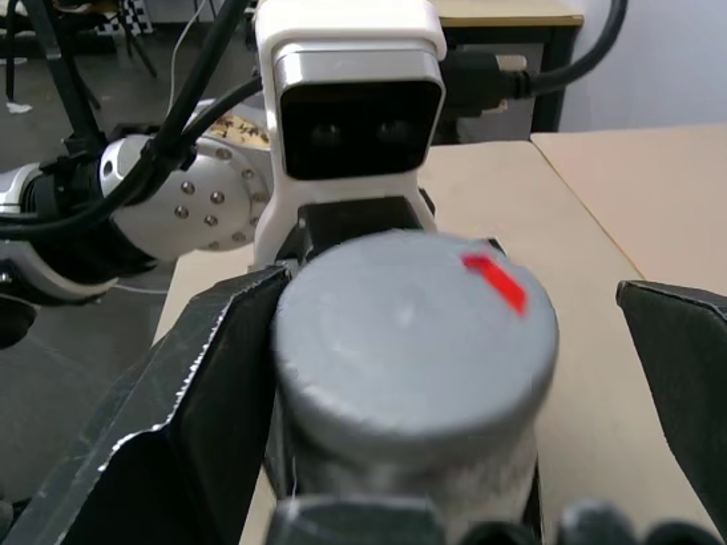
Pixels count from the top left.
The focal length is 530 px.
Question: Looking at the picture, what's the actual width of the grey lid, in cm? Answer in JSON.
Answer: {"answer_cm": 4.4}

